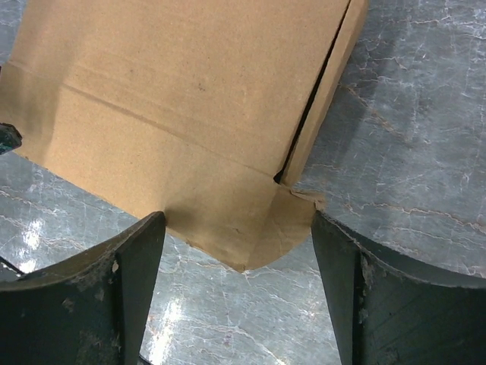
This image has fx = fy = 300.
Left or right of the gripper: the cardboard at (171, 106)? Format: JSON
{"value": "left"}
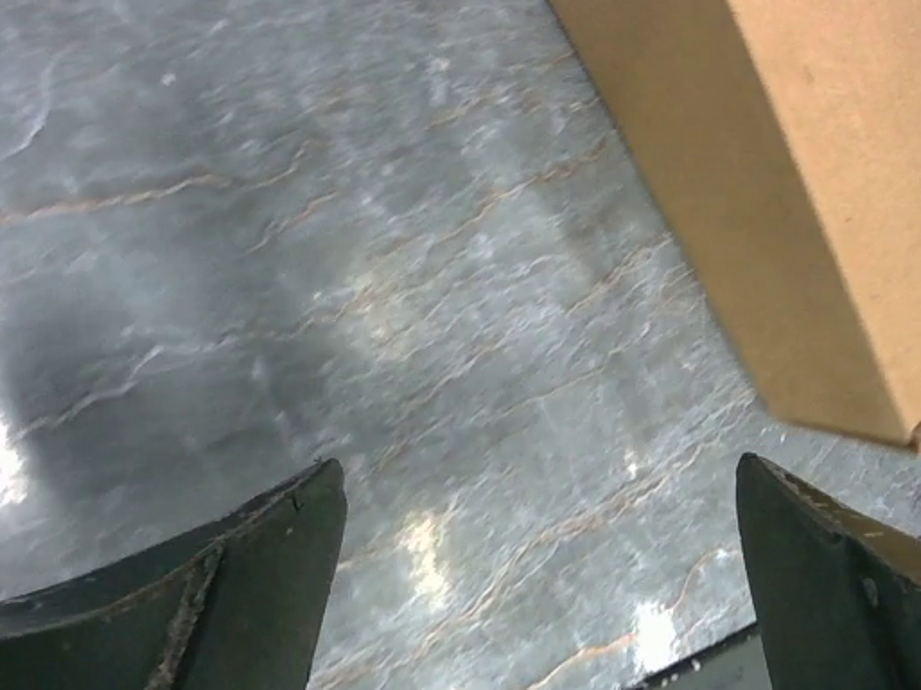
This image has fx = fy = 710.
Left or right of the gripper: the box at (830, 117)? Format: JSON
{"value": "right"}
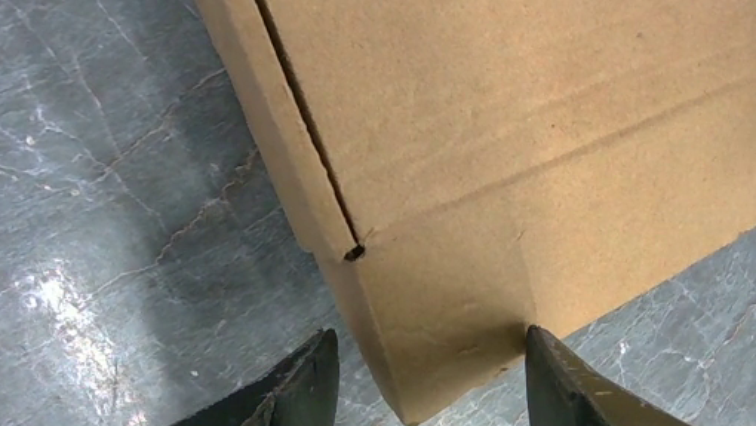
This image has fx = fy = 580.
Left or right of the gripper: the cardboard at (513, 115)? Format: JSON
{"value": "right"}
